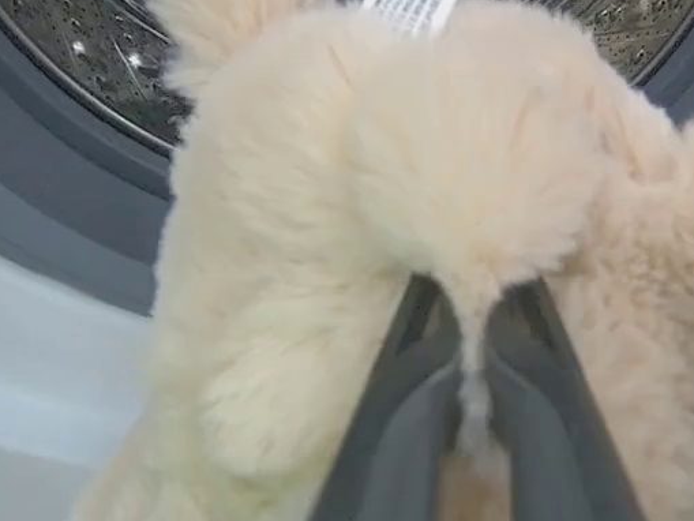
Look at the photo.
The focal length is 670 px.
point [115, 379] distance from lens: 31.8 centimeters
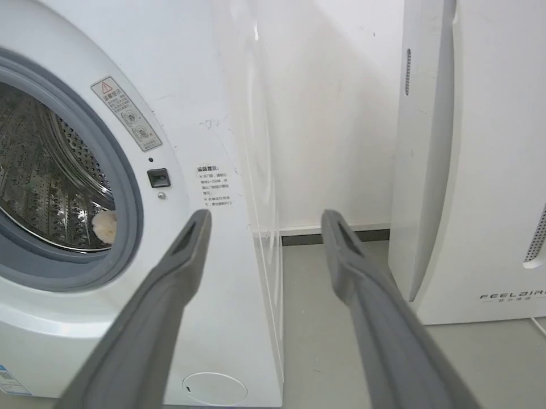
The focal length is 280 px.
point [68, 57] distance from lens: 25.7 centimeters
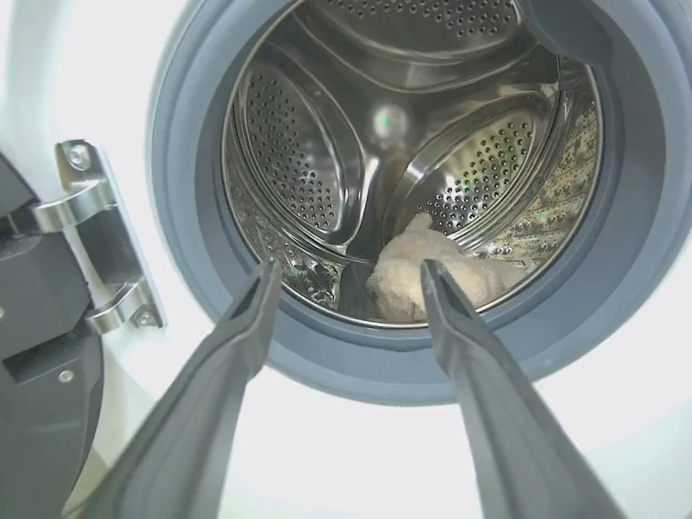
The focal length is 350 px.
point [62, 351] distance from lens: 22.0 centimeters
